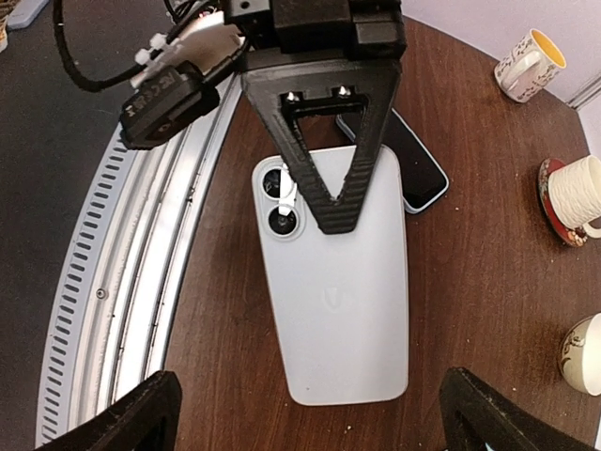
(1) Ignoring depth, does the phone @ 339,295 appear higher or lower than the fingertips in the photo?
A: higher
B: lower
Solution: A
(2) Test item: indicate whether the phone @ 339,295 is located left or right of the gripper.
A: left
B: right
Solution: B
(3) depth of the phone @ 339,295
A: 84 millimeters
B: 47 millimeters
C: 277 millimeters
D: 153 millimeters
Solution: D
